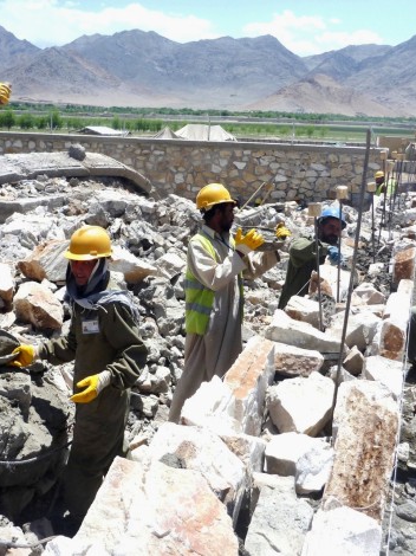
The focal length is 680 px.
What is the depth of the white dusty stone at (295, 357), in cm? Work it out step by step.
Endpoints: (273, 352), (323, 363)
True size: about 33.6 cm
Size in pixels = sqrt((323 - 273)^2 + (363 - 352)^2) = 51 px
Distance = focal length * true size / size in pixels = 680 * 33.6 / 51 = 448.0 cm
